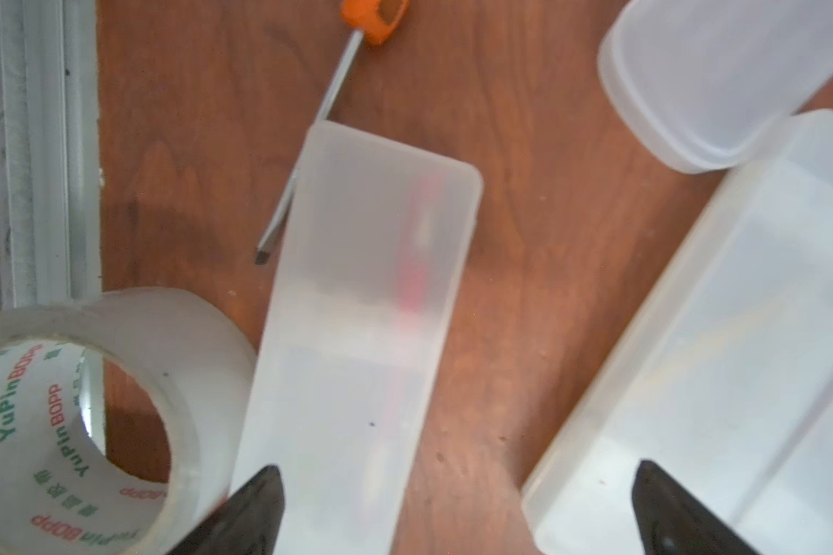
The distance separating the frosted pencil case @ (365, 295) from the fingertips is 0.074 m.
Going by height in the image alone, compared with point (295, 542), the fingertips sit higher.
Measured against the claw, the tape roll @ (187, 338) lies left.
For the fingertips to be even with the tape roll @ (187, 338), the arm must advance 0.057 m.
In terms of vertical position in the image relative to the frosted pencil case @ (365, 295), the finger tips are further down.
